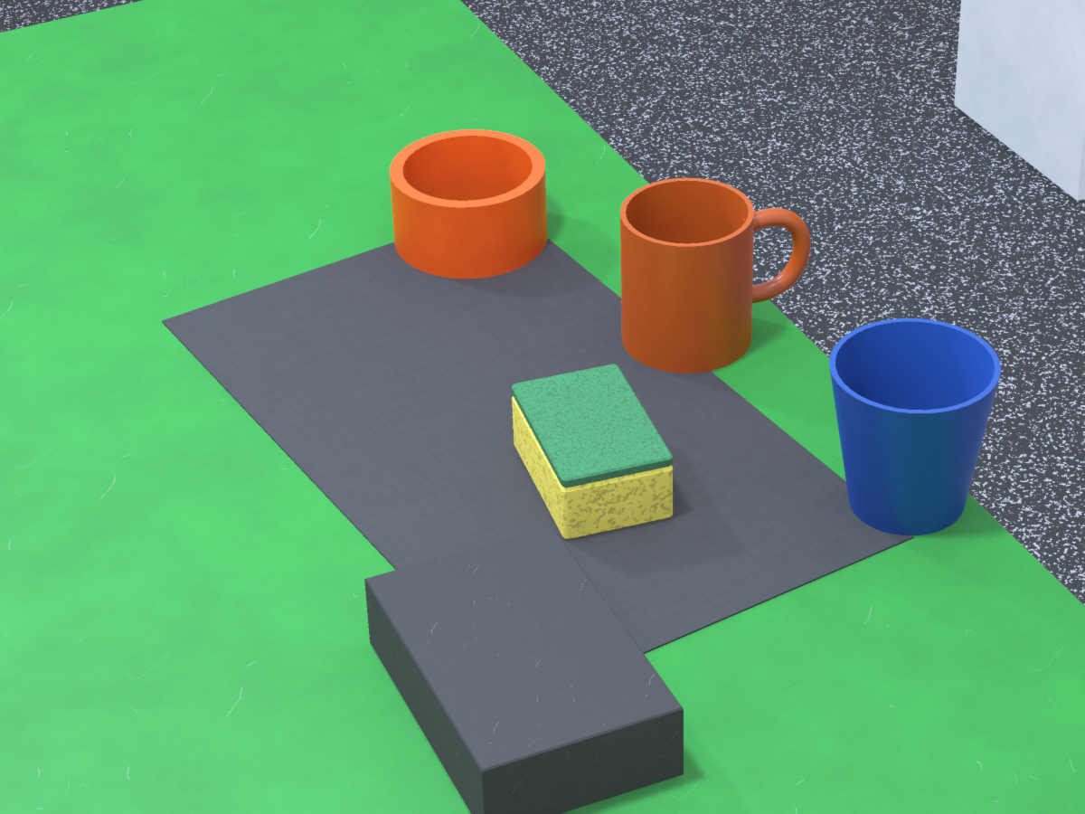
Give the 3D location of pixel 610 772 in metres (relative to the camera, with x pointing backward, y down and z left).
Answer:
(-1.207, 0.162, -0.030)

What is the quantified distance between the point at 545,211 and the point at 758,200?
138.1 centimetres

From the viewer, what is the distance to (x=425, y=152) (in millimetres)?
1614

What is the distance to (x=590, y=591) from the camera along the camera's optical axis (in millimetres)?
1273

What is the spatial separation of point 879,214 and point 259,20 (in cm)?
120.0

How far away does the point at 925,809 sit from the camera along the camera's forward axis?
1207 millimetres

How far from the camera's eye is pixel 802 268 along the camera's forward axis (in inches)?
59.62

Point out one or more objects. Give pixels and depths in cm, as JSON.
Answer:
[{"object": "box", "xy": [523, 677], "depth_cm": 122.4}]

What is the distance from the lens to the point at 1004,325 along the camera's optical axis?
273.9cm

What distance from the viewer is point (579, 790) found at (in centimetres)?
120.5

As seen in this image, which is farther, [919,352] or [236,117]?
[236,117]

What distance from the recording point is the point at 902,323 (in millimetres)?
1376

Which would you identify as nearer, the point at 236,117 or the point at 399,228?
the point at 399,228

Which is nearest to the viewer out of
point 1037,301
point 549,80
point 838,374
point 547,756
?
point 547,756

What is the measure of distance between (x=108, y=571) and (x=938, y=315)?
1.534 m

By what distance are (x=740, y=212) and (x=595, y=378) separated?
0.463 feet

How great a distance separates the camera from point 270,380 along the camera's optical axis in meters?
1.498

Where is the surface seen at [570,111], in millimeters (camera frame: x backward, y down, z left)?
(-1742, -189, -18)
